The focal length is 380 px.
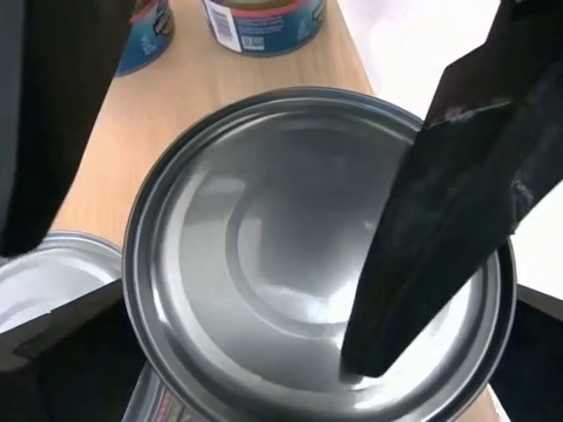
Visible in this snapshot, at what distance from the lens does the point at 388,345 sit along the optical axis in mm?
70

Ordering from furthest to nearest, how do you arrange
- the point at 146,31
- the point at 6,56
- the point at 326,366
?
the point at 146,31 > the point at 326,366 > the point at 6,56

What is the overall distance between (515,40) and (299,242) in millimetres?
59

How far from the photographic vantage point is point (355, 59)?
235 mm

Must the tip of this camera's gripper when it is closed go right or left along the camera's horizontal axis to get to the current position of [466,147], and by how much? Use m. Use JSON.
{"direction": "right", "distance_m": 0.024}

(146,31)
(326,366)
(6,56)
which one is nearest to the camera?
(6,56)

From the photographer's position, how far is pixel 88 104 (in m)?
0.073

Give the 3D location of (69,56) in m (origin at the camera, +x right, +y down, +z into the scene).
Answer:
(-0.036, -0.026, 0.064)

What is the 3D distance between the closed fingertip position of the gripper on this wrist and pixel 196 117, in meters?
0.149

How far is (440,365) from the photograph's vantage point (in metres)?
0.077

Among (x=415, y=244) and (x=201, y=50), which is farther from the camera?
(x=201, y=50)

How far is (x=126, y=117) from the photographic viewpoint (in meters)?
0.229

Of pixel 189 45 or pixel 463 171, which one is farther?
pixel 189 45

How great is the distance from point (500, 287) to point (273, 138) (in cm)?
6.1

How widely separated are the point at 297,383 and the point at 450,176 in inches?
1.99

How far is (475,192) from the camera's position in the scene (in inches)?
2.45

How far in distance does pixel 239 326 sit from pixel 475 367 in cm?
4.9

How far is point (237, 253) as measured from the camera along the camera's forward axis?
9.0cm

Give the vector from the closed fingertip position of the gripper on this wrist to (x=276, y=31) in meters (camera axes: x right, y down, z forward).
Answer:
(-0.011, -0.127, 0.115)

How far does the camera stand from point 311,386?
77 mm

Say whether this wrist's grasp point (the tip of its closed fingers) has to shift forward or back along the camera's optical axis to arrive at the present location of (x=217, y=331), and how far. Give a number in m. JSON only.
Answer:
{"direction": "back", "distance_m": 0.026}

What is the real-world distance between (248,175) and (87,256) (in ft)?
0.227

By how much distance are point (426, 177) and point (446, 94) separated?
2.7 centimetres

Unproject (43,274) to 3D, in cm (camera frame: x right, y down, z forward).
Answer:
(-7.9, 2.1, 12.4)

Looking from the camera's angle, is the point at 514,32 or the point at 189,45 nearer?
the point at 514,32

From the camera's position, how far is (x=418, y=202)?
0.231 feet

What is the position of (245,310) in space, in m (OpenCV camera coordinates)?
(-0.008, 0.023, 0.086)
